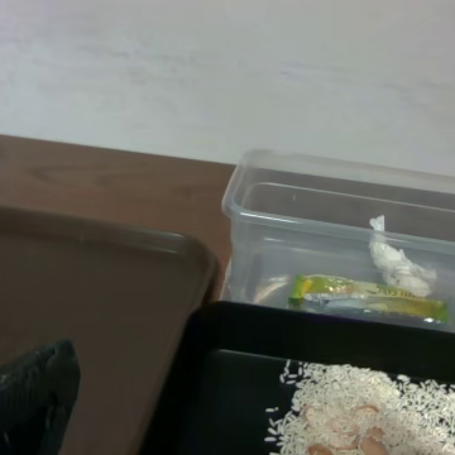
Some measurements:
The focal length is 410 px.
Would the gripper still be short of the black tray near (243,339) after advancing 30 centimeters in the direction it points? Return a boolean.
false

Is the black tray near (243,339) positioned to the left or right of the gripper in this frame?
left

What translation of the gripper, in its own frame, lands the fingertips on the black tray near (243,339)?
2.4 centimeters left / 13.4 centimeters down / 17.2 centimeters forward

